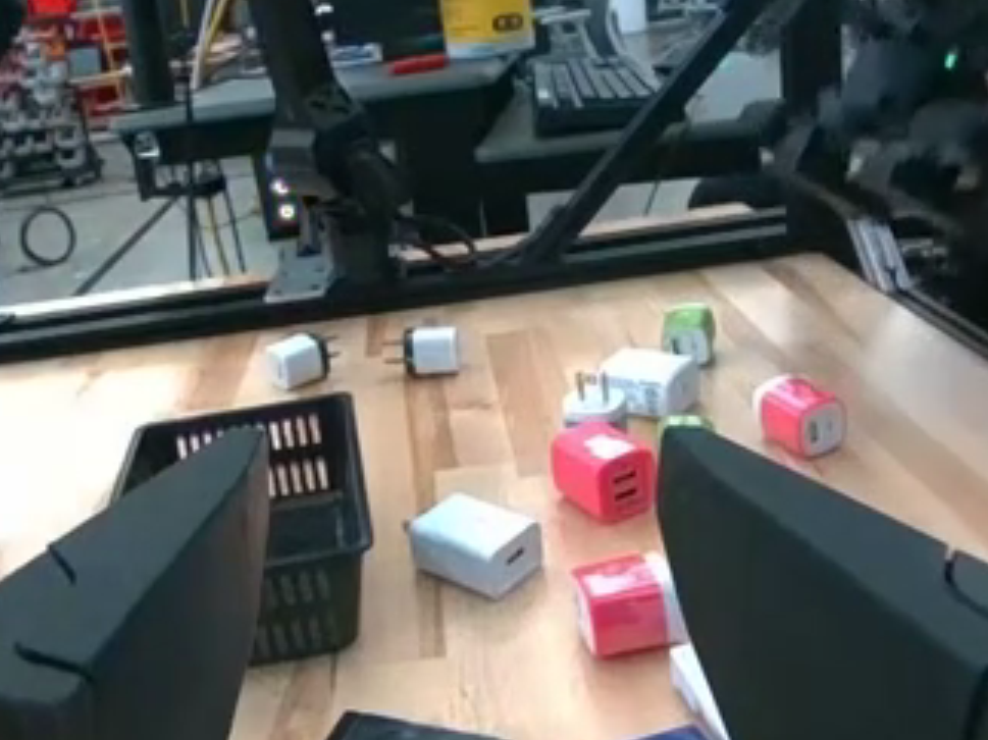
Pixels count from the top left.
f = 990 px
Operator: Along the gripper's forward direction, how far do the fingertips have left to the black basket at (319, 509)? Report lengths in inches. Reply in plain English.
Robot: Depth-wise, along the approach, the black basket at (319, 509) lies in front of the fingers by 12.5 inches.
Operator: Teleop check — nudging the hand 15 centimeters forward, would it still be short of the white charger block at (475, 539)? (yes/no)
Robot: Yes
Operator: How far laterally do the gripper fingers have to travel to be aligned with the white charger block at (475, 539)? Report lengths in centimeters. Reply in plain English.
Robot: Measured left/right from the fingertips, the white charger block at (475, 539) sits 3.0 centimeters right.
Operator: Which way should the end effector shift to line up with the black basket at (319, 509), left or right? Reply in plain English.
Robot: For alignment with the black basket at (319, 509), the direction of travel is left.
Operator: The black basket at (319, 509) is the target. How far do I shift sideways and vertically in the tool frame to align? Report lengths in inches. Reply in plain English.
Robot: To center the black basket at (319, 509) on the tool axis, the gripper moves 1.6 inches left and 8.2 inches down.
